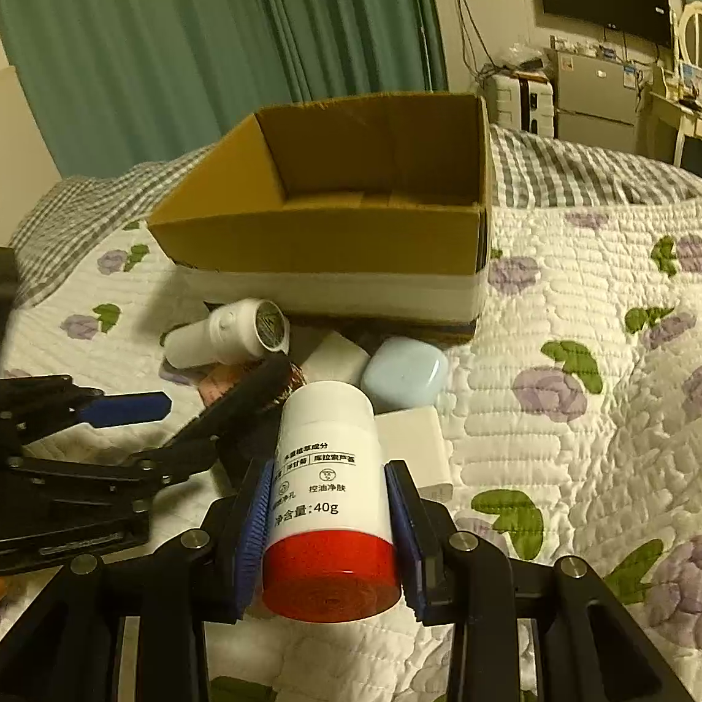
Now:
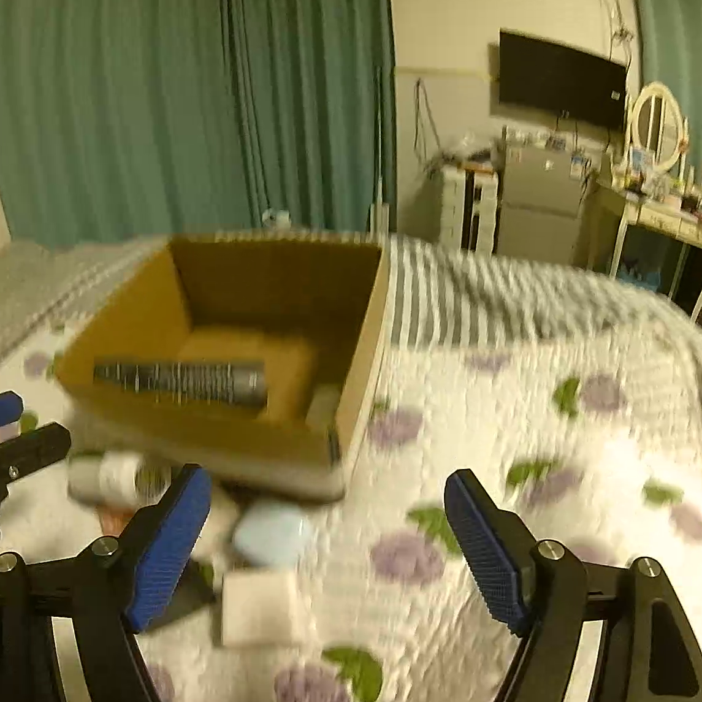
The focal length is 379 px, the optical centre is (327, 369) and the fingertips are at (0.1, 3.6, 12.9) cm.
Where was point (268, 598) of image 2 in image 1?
[413, 437]
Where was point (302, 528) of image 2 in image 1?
[438, 364]
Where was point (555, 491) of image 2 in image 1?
[674, 332]
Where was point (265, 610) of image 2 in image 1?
[411, 451]
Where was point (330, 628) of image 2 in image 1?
[480, 472]
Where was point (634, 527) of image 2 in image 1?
out of view
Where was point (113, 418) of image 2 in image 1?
[214, 269]
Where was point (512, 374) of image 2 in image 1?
[612, 230]
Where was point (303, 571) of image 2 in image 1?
[443, 411]
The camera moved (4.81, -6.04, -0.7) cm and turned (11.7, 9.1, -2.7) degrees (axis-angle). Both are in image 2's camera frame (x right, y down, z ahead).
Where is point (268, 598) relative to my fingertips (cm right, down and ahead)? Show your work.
Match in image 1: (413, 437)
Lens distortion: too large to triangulate
Depth: about 19.7 cm
Right of the camera: about -3.6 cm
Down from the camera: about 13.8 cm
From the fingertips = (right, down, depth) - fingertips = (-3.6, 13.8, 19.7) - (0.1, 3.6, 12.9) = (-3.7, 10.2, 6.8) cm
Is that point where the fingertips would close? no
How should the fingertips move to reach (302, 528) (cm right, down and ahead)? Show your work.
Match in image 1: (438, 364)
Lens distortion: too large to triangulate
Depth: about 23.6 cm
Right of the camera: about -1.7 cm
Down from the camera: about 10.6 cm
From the fingertips = (right, down, depth) - fingertips = (-1.7, 10.6, 23.6) - (0.1, 3.6, 12.9) = (-1.8, 7.0, 10.7) cm
Is that point where the fingertips would close? no
